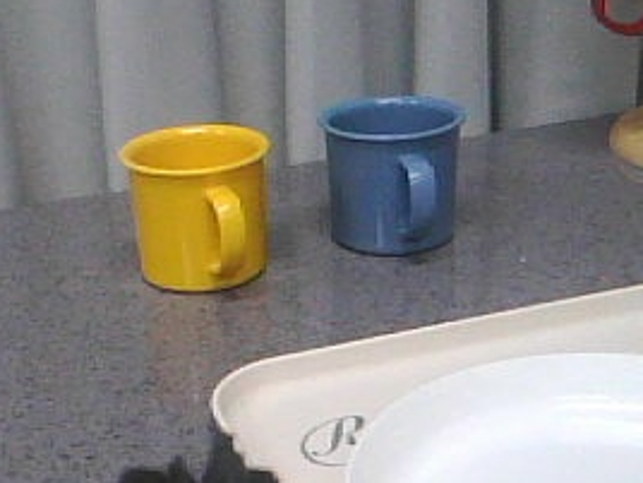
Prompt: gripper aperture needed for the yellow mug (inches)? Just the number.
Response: 2.7

